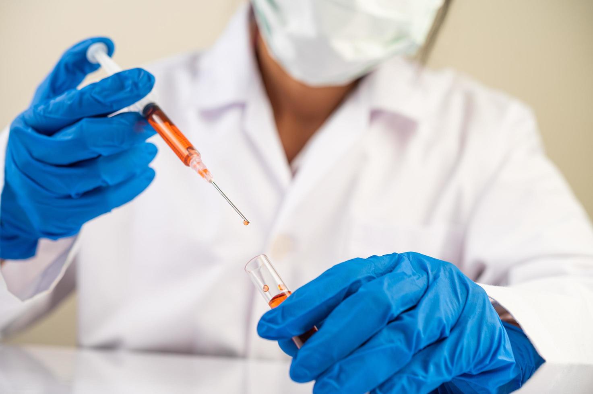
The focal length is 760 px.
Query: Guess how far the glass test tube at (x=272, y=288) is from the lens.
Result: 19.1 inches
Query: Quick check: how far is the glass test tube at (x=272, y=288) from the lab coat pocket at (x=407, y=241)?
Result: 10.4 inches
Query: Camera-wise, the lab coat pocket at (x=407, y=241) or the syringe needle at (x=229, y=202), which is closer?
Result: The syringe needle
